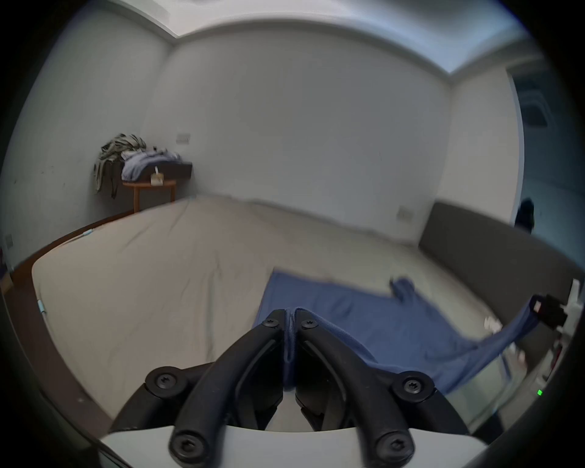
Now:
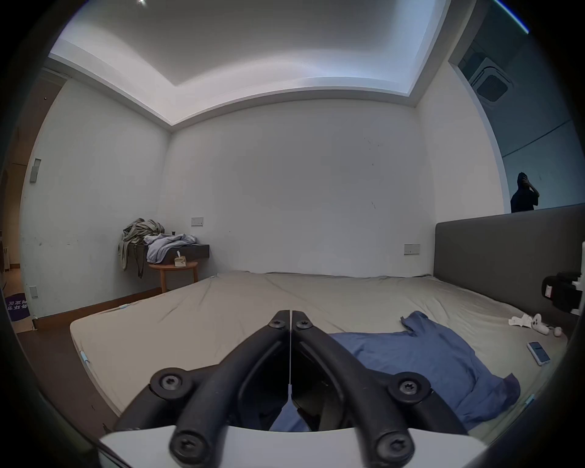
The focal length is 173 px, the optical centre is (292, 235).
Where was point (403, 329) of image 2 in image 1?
[391, 295]
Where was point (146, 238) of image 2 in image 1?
[124, 153]
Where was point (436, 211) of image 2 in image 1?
[440, 188]
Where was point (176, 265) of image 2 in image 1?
[153, 183]
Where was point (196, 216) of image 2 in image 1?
[183, 132]
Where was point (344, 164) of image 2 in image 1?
[360, 106]
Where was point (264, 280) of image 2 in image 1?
[246, 208]
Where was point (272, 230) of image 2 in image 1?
[265, 156]
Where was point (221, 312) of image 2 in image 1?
[194, 238]
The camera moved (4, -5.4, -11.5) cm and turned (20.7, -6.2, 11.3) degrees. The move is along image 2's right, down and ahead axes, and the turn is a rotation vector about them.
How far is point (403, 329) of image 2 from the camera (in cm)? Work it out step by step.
Same point in image 1: (391, 295)
Lens distortion: too large to triangulate
Depth ≈ 53.2 cm
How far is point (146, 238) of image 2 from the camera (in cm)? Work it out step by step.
Same point in image 1: (124, 153)
Lens distortion: too large to triangulate
Depth ≈ 120.9 cm
